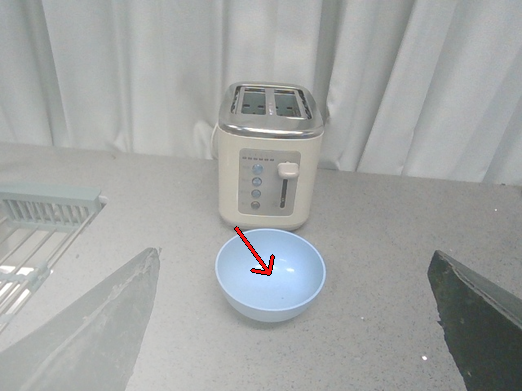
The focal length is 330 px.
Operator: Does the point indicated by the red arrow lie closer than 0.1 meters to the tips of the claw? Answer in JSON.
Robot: {"result": false}
